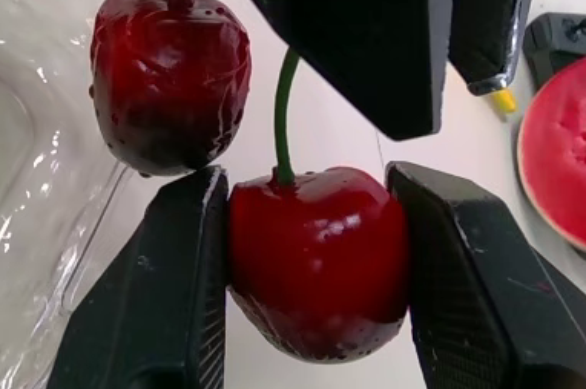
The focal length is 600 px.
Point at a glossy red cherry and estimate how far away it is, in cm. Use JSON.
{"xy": [171, 52], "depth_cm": 8.9}
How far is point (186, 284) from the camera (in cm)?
6.5
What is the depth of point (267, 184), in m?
0.088
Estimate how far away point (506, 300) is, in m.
0.061
